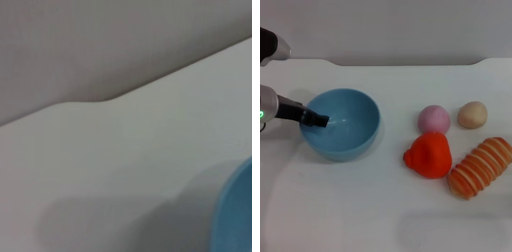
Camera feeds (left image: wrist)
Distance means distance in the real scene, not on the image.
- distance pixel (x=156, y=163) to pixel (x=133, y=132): 3.8 cm
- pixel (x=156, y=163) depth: 27.6 cm
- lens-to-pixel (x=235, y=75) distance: 33.9 cm
